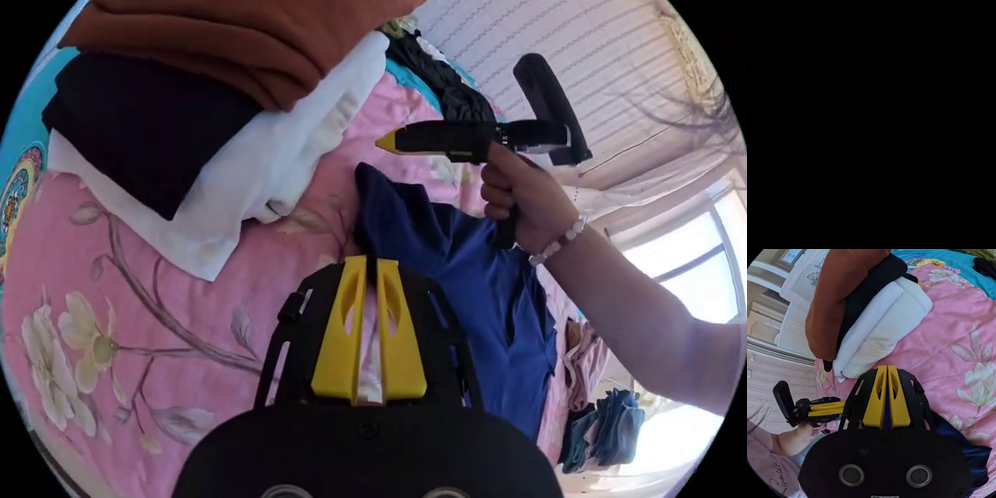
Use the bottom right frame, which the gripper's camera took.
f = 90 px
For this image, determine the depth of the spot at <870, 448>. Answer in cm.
4.3 centimetres
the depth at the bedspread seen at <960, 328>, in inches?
4.5 inches
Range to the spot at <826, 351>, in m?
0.177 metres
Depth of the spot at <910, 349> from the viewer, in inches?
7.3 inches
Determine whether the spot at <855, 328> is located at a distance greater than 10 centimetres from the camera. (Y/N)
Y
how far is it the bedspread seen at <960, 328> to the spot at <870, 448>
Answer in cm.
22.6 centimetres
